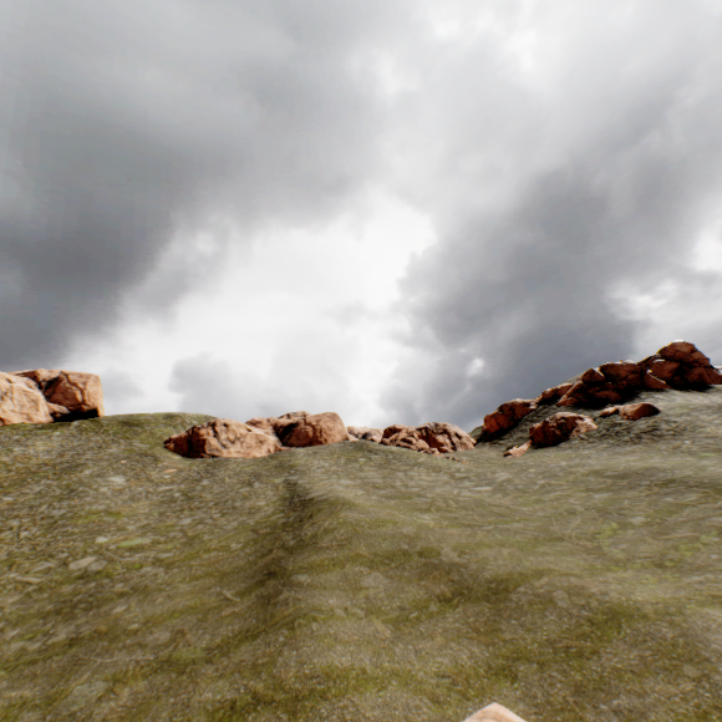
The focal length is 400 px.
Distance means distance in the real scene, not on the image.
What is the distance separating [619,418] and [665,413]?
3.71m

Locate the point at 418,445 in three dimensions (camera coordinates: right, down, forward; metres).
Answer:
(6.78, 10.09, 46.88)

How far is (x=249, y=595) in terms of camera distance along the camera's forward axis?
14.2 metres

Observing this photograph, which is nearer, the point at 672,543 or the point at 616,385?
the point at 672,543

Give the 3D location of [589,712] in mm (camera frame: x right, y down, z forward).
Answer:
(4521, 7002, 7868)

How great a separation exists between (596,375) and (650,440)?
17283 mm

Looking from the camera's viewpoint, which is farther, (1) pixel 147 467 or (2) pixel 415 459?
(1) pixel 147 467

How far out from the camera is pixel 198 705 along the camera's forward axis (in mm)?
9099

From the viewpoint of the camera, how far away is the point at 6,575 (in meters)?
20.2

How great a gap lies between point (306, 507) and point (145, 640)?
1137 cm

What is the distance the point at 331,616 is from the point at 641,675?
7.68 meters

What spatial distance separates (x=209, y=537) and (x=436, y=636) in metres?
16.1

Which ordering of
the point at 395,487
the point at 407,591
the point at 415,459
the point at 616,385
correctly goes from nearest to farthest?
the point at 407,591, the point at 395,487, the point at 415,459, the point at 616,385

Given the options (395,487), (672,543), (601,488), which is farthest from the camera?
(395,487)

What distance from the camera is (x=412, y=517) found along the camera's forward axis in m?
20.6

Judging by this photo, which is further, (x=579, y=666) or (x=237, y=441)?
(x=237, y=441)

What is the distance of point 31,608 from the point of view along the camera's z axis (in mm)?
16919

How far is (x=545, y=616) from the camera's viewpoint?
36.1 ft

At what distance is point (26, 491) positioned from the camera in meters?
34.1

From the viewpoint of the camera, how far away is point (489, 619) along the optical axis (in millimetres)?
11399

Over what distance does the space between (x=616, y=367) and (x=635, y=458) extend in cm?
2368

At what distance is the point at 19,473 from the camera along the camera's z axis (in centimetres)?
3966

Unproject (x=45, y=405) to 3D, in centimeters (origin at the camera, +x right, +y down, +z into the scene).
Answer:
(-5253, 762, 6565)
